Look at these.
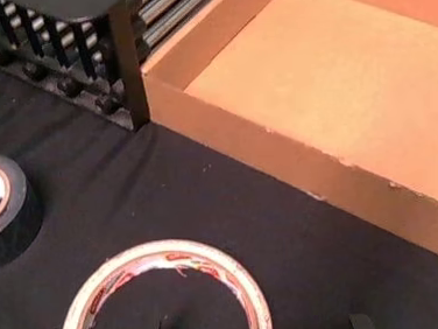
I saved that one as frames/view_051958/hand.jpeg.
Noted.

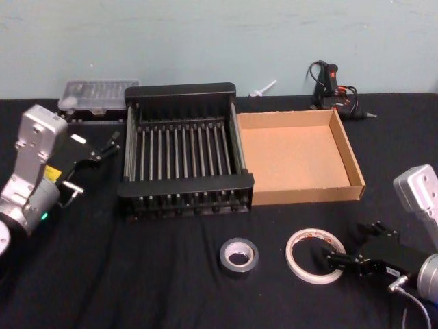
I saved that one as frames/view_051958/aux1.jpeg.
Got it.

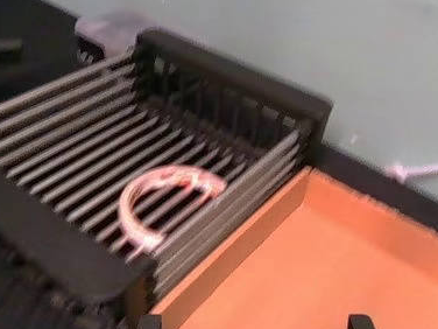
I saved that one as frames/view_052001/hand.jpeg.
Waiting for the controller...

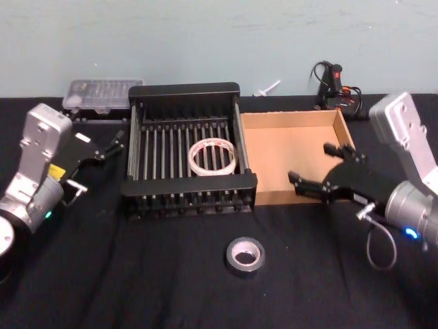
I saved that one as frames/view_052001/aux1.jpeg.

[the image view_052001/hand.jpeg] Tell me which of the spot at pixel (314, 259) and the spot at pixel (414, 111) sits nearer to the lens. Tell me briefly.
It's the spot at pixel (314, 259).

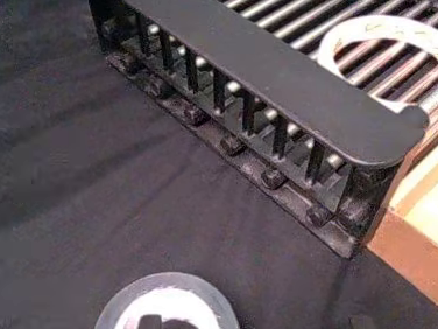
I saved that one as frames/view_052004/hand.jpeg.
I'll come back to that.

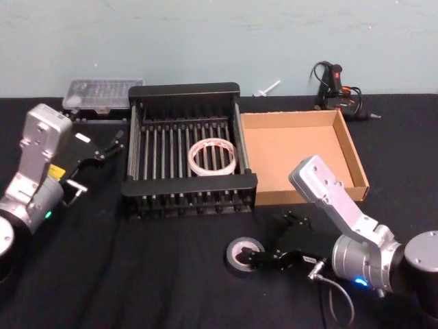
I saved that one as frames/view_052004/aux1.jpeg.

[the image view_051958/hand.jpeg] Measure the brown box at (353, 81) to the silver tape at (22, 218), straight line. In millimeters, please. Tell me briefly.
Estimated: 223 millimetres.

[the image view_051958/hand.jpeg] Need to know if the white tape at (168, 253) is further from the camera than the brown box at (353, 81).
no

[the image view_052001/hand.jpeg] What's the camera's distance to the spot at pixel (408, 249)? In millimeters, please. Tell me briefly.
About 361 millimetres from the camera.

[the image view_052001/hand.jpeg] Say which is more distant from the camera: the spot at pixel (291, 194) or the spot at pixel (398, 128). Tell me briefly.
The spot at pixel (398, 128) is further.

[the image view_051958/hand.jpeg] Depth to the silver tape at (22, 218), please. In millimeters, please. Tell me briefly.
I'd say 226 millimetres.

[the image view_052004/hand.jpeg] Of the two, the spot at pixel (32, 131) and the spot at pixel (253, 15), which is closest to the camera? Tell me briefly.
The spot at pixel (32, 131) is nearer the lens.

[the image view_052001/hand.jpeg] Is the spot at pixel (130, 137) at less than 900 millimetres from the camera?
yes

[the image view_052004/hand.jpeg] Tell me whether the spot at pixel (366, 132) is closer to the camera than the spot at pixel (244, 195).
yes

